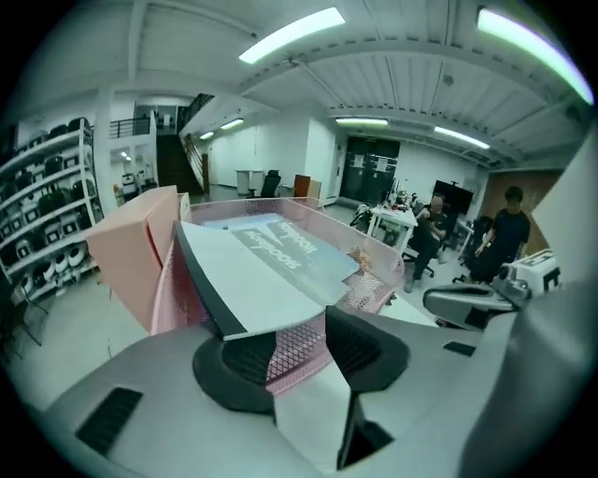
Q1. Say whether the point at <351, 184> is located less than 350 centimetres from the camera that shot this.
a. No
b. Yes
A1. a. No

Q2. How far from the camera would you say the point at <254, 163> is?
a. 381 centimetres
b. 610 centimetres
A2. a. 381 centimetres

Q3. Is the point at <264, 171> more distant from the camera than 500 centimetres?
a. Yes
b. No
A3. b. No

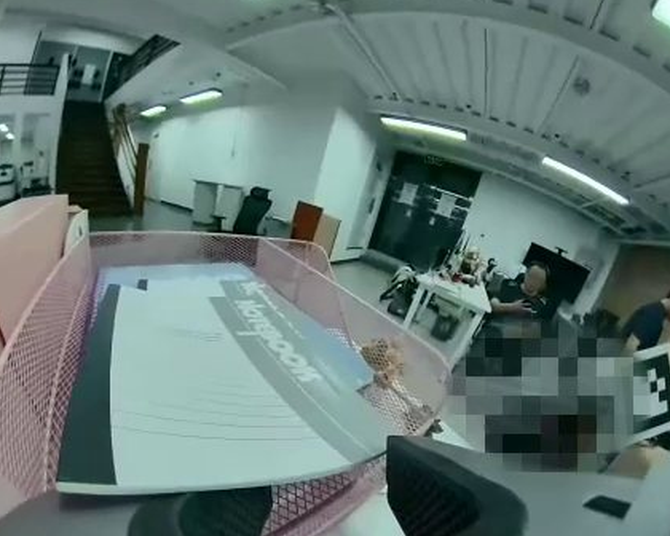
Q4. Say whether the point at <374, 257> is located less than 200 centimetres from the camera that shot this.
a. Yes
b. No
A4. b. No

Q5. How far from the camera would you say the point at <315, 139> is?
a. 161 centimetres
b. 323 centimetres
A5. b. 323 centimetres

Q6. Is the point at <415, 260> more distant from the camera than 330 centimetres?
a. No
b. Yes
A6. b. Yes

